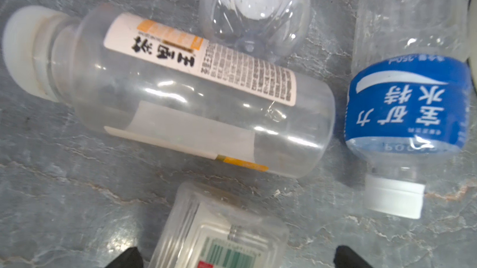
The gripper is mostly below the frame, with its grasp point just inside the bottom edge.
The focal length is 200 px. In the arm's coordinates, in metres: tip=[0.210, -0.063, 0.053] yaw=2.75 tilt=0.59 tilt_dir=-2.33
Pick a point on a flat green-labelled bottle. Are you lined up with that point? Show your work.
Flat green-labelled bottle: pixel (216, 266)
Going straight down, the gripper lands at: (232, 261)
Gap right in the image ≈ -0.010 m
Gap up in the image ≈ 0.005 m, ignoring height (the point only appears below the landing spot because of the viewpoint)
Image right, in the arm's axes = (cos(yaw), sin(yaw)) = (cos(2.75), sin(2.75)) = (-0.924, 0.382)
Image up, in the arm's axes = (-sin(yaw), cos(yaw)) = (-0.382, -0.924)
Move = gap right × image right + gap up × image up = -0.010 × (-0.924, 0.382) + 0.005 × (-0.382, -0.924) = (0.007, -0.008) m
Goal = tip + move = (0.210, -0.063) + (0.007, -0.008) = (0.217, -0.071) m
Distance to move = √(0.007² + (-0.008)²) = 0.011 m
Lined up (within 0.02 m)? 0.011 < 0.02, so yes
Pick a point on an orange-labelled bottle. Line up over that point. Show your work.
Orange-labelled bottle: pixel (181, 98)
Going straight down, the gripper lands at: (232, 261)
Gap right in the image ≈ -0.025 m
Gap up in the image ≈ 0.071 m
Image right, in the arm's axes = (cos(yaw), sin(yaw)) = (cos(2.75), sin(2.75)) = (-0.924, 0.382)
Image up, in the arm's axes = (-sin(yaw), cos(yaw)) = (-0.382, -0.924)
Move = gap right × image right + gap up × image up = -0.025 × (-0.924, 0.382) + 0.071 × (-0.382, -0.924) = (-0.004, -0.075) m
Goal = tip + move = (0.210, -0.063) + (-0.004, -0.075) = (0.206, -0.138) m
Distance to move = √((-0.004)² + (-0.075)²) = 0.075 m
Lined up already (within 0.02 m)? 0.075 ≥ 0.02, so no
